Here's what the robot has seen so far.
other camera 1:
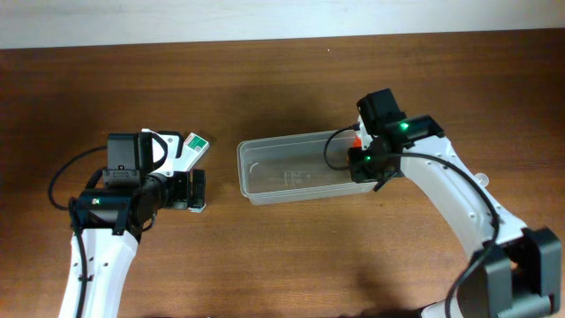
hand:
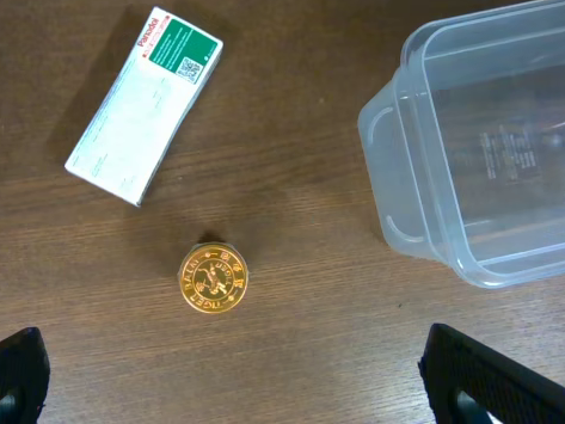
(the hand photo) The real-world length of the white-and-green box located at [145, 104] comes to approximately 0.12 m.
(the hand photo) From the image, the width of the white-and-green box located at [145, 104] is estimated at 0.05 m.
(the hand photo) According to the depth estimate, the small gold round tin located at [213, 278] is 0.22 m from the camera.
